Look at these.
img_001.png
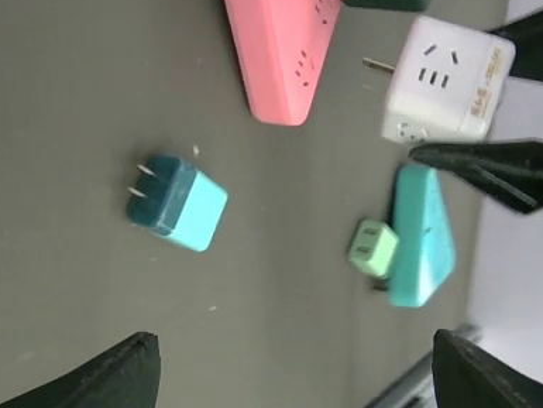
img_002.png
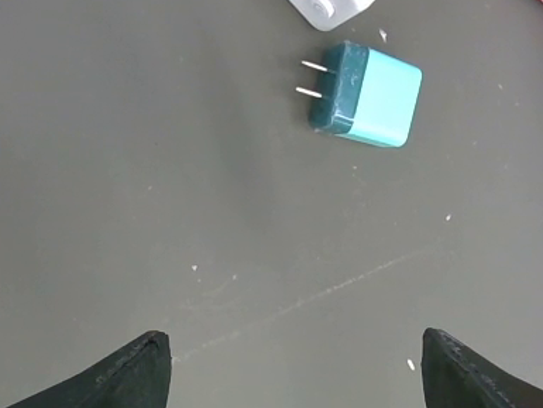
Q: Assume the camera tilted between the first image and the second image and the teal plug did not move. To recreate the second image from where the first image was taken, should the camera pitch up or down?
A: Down
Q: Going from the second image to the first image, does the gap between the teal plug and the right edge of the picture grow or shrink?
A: Grow
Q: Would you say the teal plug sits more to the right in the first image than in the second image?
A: No
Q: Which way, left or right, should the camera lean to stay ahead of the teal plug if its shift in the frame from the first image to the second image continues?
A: Right
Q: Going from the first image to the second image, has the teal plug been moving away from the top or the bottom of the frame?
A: The bottom
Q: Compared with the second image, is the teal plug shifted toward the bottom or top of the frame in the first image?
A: Bottom
